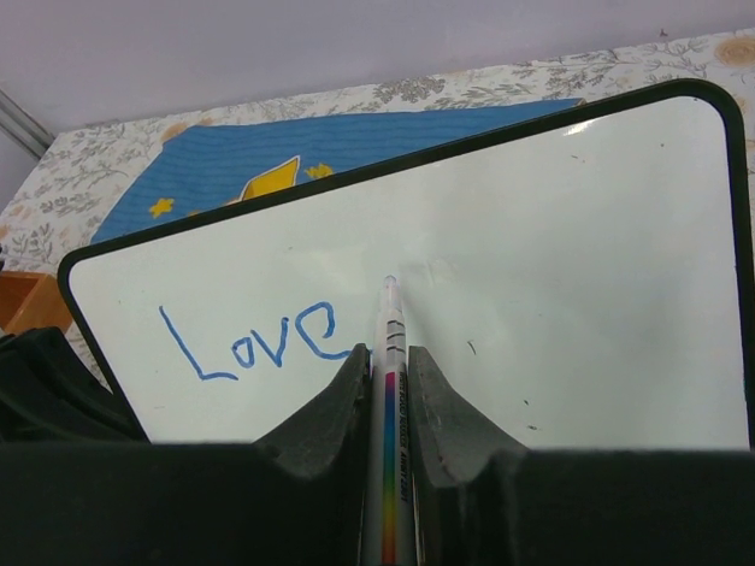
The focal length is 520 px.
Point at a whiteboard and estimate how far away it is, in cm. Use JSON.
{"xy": [548, 228], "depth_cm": 19.9}
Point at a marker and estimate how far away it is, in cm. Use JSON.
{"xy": [388, 530], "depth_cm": 8.3}
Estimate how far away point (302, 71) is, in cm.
59.3
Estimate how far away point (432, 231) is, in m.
0.21
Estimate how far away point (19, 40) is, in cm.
62.3
